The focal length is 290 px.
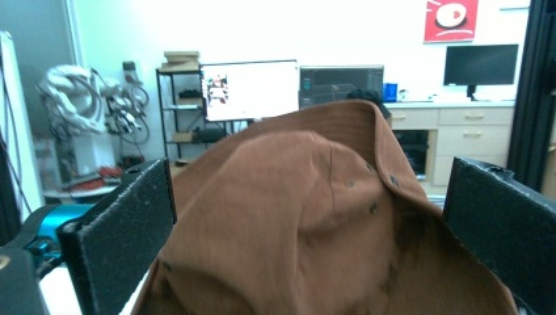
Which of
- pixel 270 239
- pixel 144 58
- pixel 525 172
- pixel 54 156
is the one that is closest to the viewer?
pixel 270 239

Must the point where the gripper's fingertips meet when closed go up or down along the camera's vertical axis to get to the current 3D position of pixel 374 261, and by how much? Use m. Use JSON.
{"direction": "down", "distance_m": 0.069}

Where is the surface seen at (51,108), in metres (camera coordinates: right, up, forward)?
(-1.964, 0.425, 2.460)

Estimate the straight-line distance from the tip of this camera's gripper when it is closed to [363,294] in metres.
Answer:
0.132

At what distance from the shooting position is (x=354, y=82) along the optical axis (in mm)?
1869

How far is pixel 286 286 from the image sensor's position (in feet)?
0.577

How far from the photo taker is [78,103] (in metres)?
2.619

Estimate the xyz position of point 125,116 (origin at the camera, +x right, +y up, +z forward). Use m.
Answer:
(-1.592, 0.429, 2.968)

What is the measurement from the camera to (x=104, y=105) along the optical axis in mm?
2844

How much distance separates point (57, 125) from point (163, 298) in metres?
3.001

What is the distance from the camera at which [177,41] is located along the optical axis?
3122 mm

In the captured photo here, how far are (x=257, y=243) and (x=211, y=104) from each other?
1.759 m

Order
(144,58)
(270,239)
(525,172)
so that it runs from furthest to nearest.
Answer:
(144,58) → (525,172) → (270,239)

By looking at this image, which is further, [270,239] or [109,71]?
[109,71]

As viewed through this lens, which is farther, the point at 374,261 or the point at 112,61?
the point at 112,61

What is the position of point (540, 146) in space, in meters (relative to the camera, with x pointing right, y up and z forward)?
(0.927, 0.038, 0.996)

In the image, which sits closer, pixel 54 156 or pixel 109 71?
pixel 54 156

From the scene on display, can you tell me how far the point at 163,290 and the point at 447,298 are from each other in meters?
0.231

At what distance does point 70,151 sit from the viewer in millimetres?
2689

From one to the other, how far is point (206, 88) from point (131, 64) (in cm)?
187.9

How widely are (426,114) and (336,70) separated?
46.01 inches

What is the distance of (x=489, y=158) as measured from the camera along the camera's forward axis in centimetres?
253.6

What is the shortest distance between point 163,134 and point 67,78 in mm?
1080

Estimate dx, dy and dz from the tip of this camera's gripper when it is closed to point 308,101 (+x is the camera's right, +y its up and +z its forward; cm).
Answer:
(20.5, 38.6, 184.5)

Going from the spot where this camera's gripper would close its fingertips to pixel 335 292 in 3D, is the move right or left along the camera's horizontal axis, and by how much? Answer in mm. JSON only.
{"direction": "right", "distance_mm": 30}

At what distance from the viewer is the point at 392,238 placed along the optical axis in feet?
0.712

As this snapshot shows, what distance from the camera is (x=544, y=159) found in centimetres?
100.3
